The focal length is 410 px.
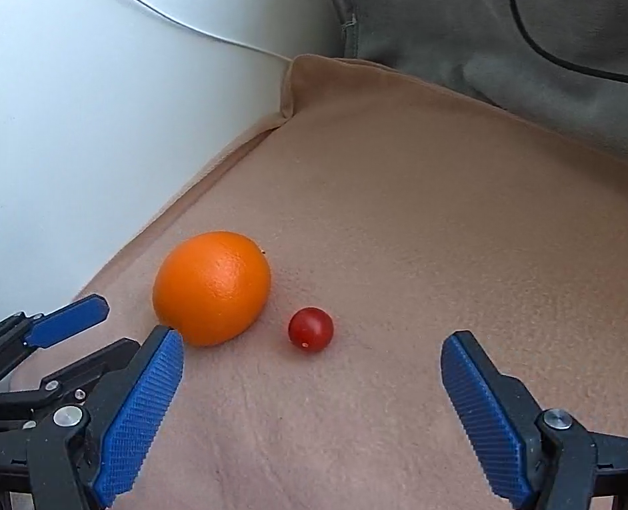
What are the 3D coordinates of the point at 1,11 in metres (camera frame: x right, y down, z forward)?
(-0.203, -0.152, 0.171)

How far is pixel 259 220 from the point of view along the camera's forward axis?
30.2 cm

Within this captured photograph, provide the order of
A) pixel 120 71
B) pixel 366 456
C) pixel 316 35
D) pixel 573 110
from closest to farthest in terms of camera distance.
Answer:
pixel 366 456 < pixel 573 110 < pixel 120 71 < pixel 316 35

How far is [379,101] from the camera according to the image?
322mm

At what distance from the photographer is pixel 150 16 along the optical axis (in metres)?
0.246

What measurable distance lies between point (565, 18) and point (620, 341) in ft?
0.585

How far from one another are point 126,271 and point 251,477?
0.202 metres

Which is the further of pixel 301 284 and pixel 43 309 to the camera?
pixel 43 309

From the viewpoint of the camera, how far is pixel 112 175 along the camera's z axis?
11.49 inches

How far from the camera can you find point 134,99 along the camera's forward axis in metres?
0.273

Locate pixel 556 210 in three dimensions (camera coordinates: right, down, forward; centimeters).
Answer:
(14.9, -2.5, 22.0)

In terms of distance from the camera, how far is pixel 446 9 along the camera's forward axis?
249 mm

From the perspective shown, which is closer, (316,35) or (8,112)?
(8,112)

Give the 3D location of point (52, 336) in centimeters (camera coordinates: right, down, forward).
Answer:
(-16.2, 5.4, 21.6)

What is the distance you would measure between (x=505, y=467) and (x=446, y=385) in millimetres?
40

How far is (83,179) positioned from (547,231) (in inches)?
12.74

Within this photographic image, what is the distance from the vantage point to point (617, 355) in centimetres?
16.3

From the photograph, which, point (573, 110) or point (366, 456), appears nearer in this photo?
point (366, 456)

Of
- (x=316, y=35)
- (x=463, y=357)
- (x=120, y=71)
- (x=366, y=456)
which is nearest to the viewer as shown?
(x=463, y=357)

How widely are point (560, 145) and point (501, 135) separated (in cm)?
4.5

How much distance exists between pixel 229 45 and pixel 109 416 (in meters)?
0.306

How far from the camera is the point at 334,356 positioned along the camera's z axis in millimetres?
223

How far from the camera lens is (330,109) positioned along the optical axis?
1.129ft
